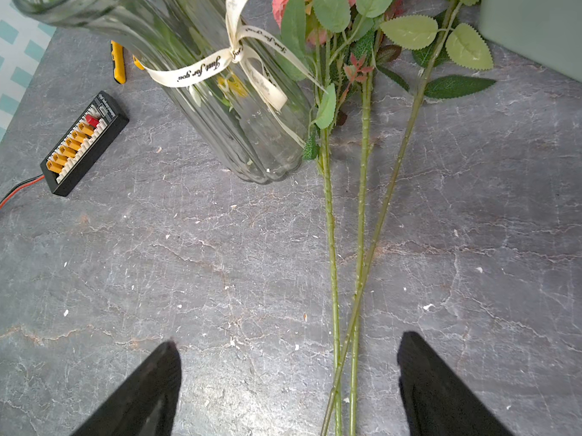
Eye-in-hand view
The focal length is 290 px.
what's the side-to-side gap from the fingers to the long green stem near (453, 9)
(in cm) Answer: Roughly 15.8 centimeters to the right.
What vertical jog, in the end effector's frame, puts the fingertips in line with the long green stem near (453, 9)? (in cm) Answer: Shift 11.8 centimeters up.
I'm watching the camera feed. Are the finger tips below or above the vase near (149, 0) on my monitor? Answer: The finger tips appear below the vase near (149, 0) in the image.
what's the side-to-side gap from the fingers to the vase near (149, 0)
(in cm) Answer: Roughly 6.3 centimeters to the left.
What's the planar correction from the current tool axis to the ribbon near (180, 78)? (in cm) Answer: Move 6.4 centimeters to the left and 7.2 centimeters up.
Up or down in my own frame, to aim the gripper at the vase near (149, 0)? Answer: In the tool frame, the vertical direction toward the vase near (149, 0) is up.
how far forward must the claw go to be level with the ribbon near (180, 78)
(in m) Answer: 0.124 meters along the approach axis.
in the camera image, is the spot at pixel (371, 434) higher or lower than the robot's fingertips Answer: The spot at pixel (371, 434) is lower in the camera image.
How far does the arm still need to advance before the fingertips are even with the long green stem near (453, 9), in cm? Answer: 25.6 centimeters.
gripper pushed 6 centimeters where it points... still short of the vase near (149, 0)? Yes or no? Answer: yes
